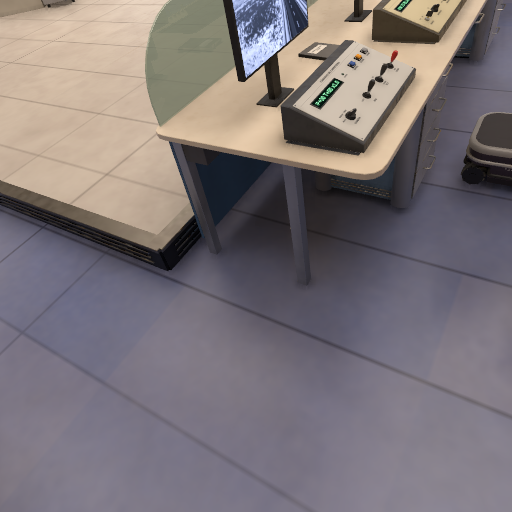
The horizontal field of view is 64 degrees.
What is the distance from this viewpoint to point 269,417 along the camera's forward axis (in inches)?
61.60

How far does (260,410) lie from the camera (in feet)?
5.213

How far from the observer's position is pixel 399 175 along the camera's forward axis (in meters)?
2.075

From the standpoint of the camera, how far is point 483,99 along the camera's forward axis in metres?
2.860

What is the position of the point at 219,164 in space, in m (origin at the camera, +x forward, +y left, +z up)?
(2.095, 0.188, 0.471)

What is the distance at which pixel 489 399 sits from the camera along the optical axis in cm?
148.3

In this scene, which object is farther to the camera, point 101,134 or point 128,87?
point 128,87

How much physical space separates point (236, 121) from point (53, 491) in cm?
157.3

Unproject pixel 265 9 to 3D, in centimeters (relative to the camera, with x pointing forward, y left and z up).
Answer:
(143.3, -3.3, 86.7)

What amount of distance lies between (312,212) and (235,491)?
4.798 ft

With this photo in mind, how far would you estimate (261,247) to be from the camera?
2203 mm

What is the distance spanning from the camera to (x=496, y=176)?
2.156 meters

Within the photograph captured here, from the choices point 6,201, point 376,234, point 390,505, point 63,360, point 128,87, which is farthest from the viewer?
point 128,87

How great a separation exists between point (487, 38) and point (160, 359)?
3320 mm

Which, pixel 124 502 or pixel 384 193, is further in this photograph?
pixel 384 193

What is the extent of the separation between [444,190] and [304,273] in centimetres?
101.4

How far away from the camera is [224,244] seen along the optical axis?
2.265 meters

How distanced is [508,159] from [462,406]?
131.3 centimetres

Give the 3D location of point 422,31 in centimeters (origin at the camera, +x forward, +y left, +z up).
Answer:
(186.1, -76.1, 102.6)

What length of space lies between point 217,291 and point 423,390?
1.020m

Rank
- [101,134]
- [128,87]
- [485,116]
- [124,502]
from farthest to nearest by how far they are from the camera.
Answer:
[128,87] → [101,134] → [485,116] → [124,502]

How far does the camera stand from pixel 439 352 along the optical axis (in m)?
1.636

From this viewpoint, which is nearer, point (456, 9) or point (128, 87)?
point (456, 9)
